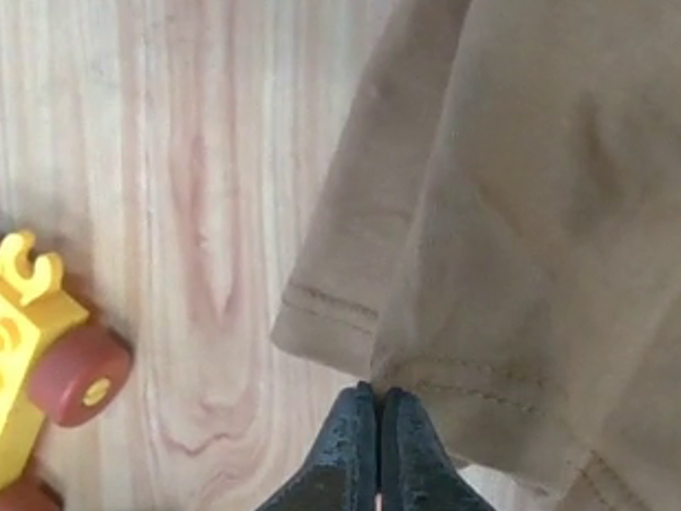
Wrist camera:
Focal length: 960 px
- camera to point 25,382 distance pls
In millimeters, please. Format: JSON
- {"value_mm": 258}
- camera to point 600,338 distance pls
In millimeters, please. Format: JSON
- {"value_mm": 177}
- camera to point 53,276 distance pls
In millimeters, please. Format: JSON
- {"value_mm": 253}
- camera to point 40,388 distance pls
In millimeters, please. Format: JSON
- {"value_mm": 258}
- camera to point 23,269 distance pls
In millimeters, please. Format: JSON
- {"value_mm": 257}
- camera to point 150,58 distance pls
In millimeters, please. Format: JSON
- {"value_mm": 247}
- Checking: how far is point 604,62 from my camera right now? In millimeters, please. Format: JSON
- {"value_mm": 174}
